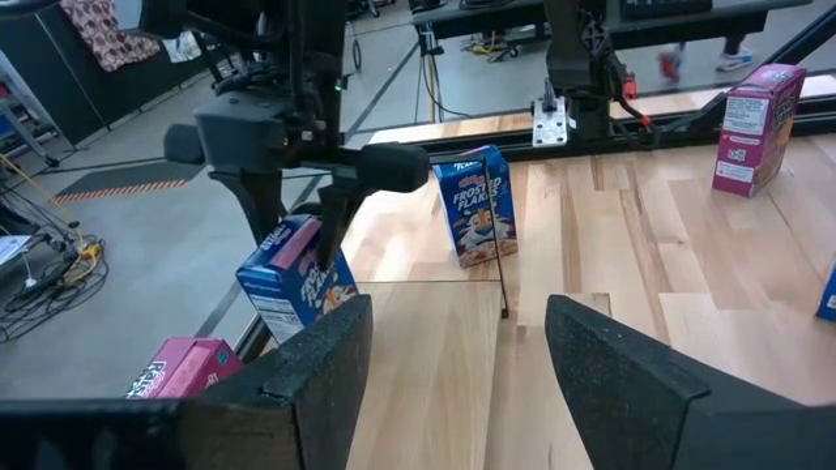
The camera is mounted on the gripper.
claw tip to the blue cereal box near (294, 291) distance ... 222 millimetres
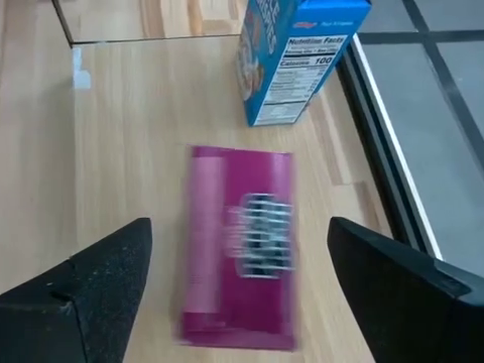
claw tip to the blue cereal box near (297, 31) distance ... 126 millimetres
